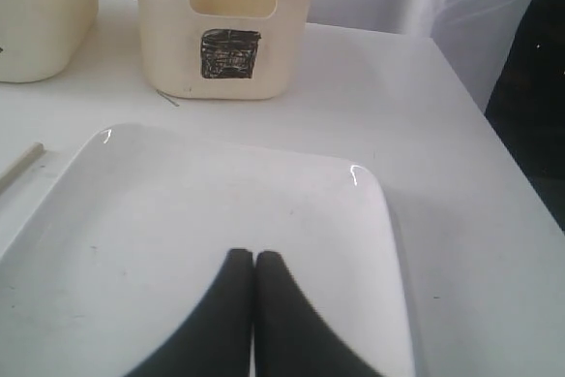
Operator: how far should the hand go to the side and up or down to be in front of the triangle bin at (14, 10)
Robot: 20.8 cm left, then 4.3 cm up
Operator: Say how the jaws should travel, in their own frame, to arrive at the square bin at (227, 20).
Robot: 1.9 cm left, then 3.5 cm up, then 34.9 cm forward
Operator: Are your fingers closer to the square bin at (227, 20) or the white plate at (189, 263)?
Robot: The white plate
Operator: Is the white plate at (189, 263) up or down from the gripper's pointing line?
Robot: Down
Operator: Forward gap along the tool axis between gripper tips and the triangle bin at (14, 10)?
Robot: 34.5 cm
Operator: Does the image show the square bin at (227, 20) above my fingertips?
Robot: Yes
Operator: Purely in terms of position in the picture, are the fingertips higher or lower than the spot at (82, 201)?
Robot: Lower
